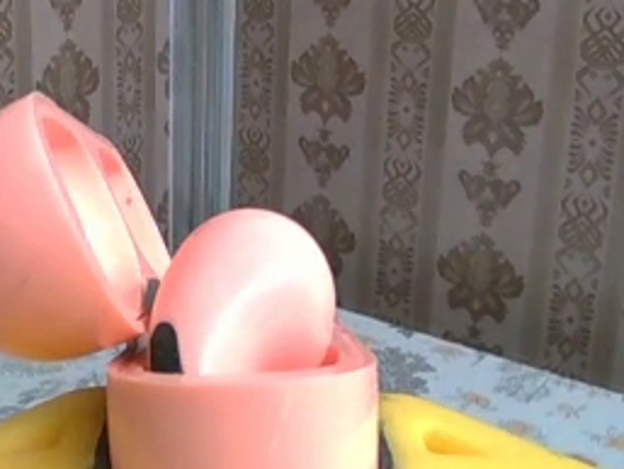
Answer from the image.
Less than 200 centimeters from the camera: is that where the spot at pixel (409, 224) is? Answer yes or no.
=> Yes.
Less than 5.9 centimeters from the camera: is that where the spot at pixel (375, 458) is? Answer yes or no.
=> No.
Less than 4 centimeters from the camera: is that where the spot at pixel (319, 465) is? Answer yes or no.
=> No.
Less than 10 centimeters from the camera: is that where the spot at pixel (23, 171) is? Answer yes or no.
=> Yes.
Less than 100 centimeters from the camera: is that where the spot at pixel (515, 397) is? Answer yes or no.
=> Yes.
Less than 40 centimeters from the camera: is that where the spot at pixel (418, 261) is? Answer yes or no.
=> No.
